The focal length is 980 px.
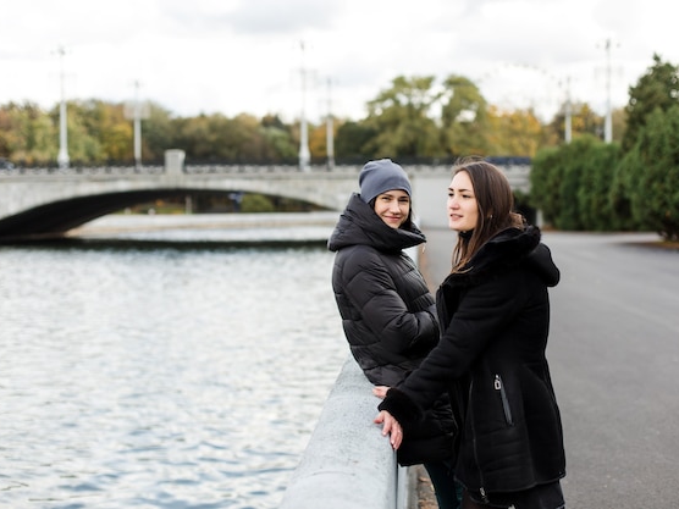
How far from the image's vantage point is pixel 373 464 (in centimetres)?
316

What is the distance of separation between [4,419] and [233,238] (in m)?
40.8

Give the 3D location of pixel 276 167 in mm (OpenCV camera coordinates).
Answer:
(-3529, -4866, 54768)

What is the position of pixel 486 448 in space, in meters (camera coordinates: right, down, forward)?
(0.49, 0.64, 3.23)

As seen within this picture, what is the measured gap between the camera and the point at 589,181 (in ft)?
143

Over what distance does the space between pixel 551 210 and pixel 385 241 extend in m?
46.3

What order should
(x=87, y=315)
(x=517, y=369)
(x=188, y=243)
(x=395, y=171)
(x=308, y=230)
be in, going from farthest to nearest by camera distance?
(x=308, y=230) > (x=188, y=243) > (x=87, y=315) > (x=395, y=171) > (x=517, y=369)

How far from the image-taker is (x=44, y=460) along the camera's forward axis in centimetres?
987

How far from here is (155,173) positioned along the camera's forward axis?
53.3m

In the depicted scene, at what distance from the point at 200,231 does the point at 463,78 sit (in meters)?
27.1

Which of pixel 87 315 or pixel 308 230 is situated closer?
pixel 87 315

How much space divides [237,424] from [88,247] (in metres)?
38.0

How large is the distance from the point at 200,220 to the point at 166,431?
192 feet

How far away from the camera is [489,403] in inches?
128

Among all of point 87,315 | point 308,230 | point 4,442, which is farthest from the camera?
point 308,230

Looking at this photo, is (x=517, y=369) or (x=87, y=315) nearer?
(x=517, y=369)

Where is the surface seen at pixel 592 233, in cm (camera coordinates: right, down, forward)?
(1081, -89, 4157)

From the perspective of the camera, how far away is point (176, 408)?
12.1m

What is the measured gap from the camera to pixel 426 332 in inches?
160

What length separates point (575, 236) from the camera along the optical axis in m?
38.6

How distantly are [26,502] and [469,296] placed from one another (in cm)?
666

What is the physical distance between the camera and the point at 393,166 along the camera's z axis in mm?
4225

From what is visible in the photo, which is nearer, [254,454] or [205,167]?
[254,454]
